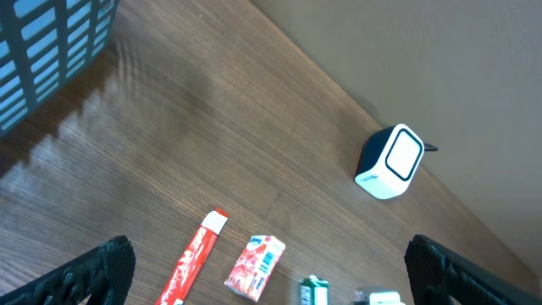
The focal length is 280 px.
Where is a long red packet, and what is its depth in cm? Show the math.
Pixel: (192, 258)
Edge pixels: (183, 253), (202, 264)
Span in the image = sqrt((202 - 183)^2 + (264 - 253)^2) = 22 px
True span ≈ 2.7 cm
Depth = focal length * true span / span in the image = 280 * 2.7 / 22 = 34.4 cm
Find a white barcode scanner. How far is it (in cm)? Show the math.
Pixel: (394, 148)
Edge pixels: (366, 190), (412, 131)
Span in the image = sqrt((412 - 366)^2 + (190 - 131)^2) = 75 px
True span ≈ 13.8 cm
Depth = focal length * true span / span in the image = 280 * 13.8 / 75 = 51.5 cm
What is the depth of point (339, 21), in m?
0.475
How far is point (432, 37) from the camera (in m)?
0.435
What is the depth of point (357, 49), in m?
0.503
